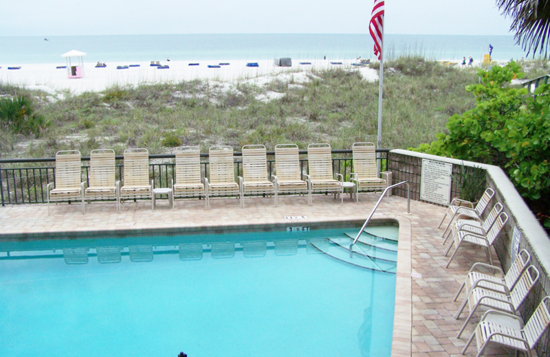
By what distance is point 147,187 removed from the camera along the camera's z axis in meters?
9.25

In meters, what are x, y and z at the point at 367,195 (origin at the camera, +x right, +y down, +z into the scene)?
(2.02, 0.37, 10.40)

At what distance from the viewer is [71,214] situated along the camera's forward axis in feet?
29.7

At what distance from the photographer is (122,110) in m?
20.5

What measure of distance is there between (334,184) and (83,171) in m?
6.88

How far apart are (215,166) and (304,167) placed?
435 centimetres

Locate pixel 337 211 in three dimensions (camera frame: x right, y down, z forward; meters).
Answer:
(1.22, 0.63, 9.21)

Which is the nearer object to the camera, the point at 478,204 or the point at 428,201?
the point at 478,204

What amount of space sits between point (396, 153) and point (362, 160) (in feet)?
2.34

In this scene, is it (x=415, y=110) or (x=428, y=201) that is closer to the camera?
(x=428, y=201)

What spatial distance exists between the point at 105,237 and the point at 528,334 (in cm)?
655

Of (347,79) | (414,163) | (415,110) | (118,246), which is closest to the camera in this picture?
(118,246)

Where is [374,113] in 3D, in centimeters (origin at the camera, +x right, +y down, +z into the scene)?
(401, -262, 1919)

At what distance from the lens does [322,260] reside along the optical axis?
7.55 m

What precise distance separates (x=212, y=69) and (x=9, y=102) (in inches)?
800

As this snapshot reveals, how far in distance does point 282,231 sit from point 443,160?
3.31 m

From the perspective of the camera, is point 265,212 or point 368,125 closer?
point 265,212

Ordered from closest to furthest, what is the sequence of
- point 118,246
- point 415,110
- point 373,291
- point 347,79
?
point 373,291, point 118,246, point 415,110, point 347,79

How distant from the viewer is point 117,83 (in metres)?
24.9

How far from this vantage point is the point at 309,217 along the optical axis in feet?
28.7

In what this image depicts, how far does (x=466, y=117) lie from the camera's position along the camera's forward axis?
887 cm

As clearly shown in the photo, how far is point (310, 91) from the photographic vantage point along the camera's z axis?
72.9 feet

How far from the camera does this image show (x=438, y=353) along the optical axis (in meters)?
4.51
